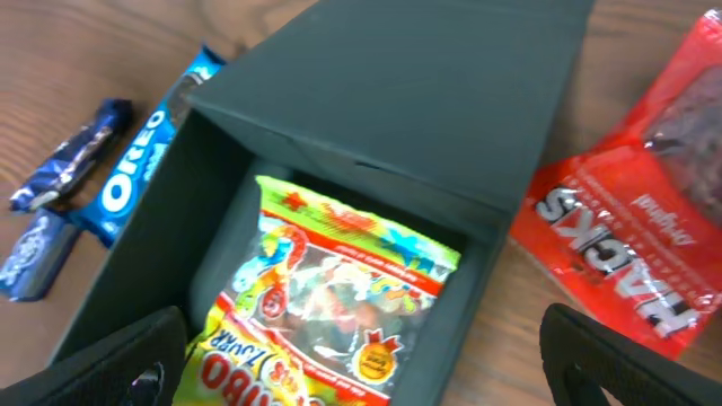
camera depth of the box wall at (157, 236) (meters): 0.235
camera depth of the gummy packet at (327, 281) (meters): 0.224
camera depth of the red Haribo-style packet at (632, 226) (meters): 0.181
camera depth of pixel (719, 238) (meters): 0.171
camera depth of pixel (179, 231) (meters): 0.250
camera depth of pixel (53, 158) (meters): 0.332
